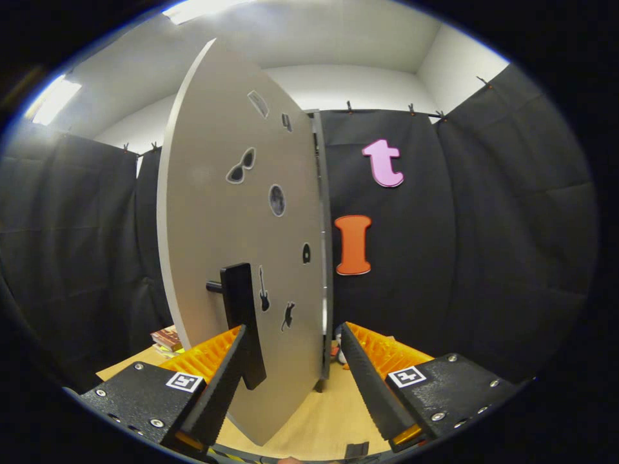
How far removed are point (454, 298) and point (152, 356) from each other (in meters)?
1.405

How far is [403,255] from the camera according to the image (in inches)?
33.40

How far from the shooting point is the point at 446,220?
813 mm

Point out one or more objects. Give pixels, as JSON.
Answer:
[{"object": "shoe cabinet door", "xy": [224, 213]}]

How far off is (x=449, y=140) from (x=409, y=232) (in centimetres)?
60.5

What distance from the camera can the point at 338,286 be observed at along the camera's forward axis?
903 mm

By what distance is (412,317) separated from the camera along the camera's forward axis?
820 mm

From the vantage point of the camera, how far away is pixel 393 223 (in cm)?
86.6

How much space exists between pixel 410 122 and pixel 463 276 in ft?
2.953

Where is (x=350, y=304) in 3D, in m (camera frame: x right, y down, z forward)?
(0.189, 0.371, 0.888)

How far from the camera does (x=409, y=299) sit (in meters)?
0.830

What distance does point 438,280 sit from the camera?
80.4 cm

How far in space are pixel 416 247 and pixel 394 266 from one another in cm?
13.6

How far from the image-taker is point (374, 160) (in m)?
0.898

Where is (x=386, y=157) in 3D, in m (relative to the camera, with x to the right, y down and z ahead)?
(0.363, -0.399, 0.886)
